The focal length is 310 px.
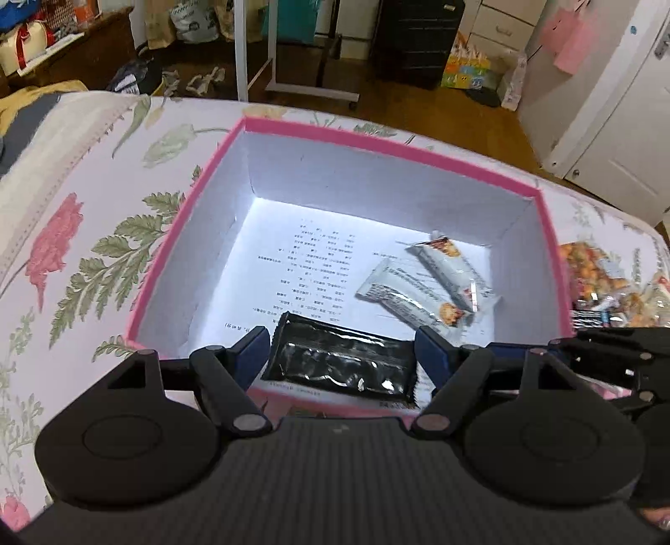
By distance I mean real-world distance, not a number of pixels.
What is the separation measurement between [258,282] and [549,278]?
263mm

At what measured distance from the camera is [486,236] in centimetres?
31.8

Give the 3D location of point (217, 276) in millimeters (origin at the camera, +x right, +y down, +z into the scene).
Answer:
(-112, 14, 272)

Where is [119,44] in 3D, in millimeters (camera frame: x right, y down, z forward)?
(-756, -741, 674)

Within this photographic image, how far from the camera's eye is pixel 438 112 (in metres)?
1.250

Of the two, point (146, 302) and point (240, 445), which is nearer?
point (240, 445)

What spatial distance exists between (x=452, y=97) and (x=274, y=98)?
87.6cm

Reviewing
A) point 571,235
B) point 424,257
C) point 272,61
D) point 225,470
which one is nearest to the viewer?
point 225,470

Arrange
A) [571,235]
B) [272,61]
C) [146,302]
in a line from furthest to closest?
[272,61], [571,235], [146,302]

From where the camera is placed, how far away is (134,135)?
1.261ft

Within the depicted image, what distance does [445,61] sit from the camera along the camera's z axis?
3.939 ft

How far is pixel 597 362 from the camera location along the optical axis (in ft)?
0.407

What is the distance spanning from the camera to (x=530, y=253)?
26.1cm

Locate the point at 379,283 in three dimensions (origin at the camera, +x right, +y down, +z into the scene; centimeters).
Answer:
(3.6, 2.1, 28.0)

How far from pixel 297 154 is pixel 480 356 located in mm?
235

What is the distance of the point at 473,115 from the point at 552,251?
135.6 cm

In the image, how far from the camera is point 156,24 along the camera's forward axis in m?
0.991

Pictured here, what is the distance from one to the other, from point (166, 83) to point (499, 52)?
1.667 metres

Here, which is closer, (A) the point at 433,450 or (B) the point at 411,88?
(A) the point at 433,450

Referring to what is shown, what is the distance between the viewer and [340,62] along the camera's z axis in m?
1.375

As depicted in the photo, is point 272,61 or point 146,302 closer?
point 146,302

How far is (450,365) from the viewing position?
102 mm

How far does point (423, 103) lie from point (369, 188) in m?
1.214
